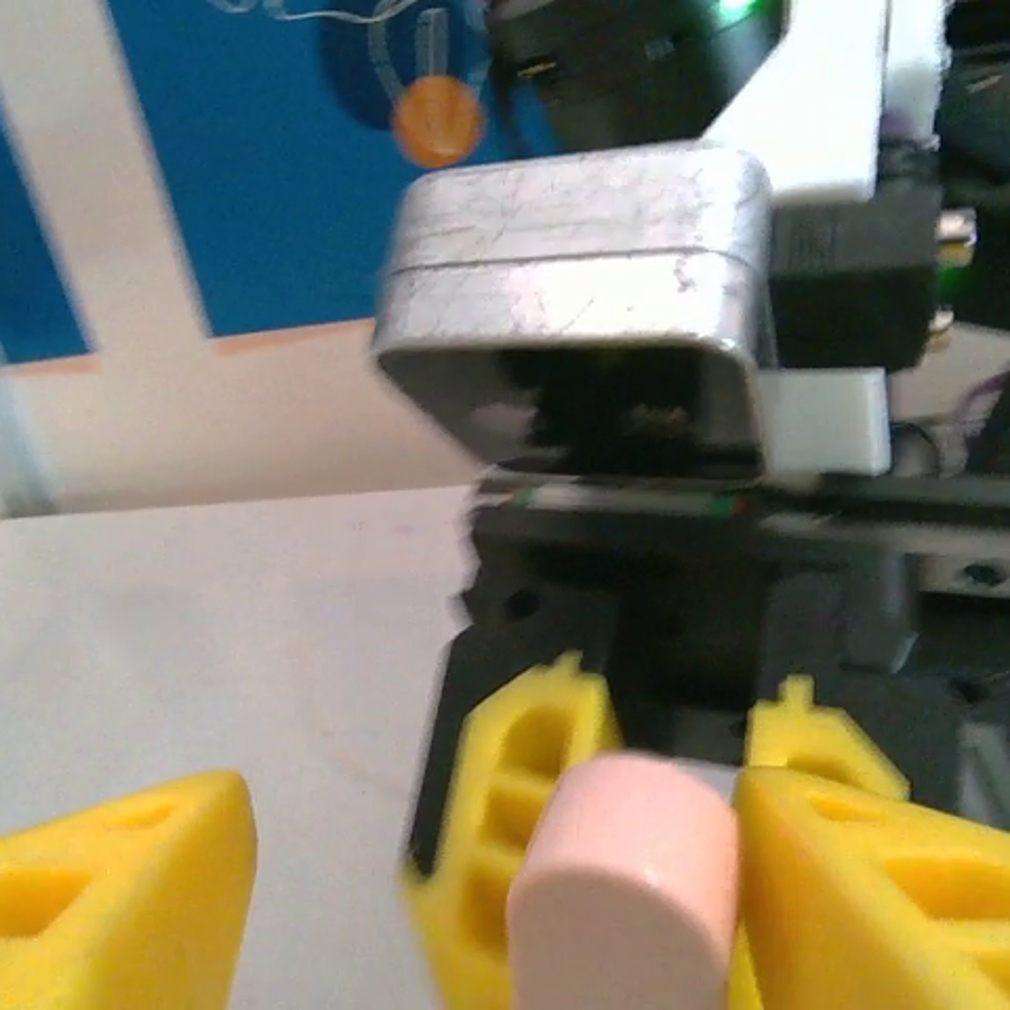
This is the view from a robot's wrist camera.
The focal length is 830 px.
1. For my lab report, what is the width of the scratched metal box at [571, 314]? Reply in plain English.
Best guess: 0.040 m.
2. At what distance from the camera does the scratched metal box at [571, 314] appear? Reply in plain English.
Close to 0.081 m.
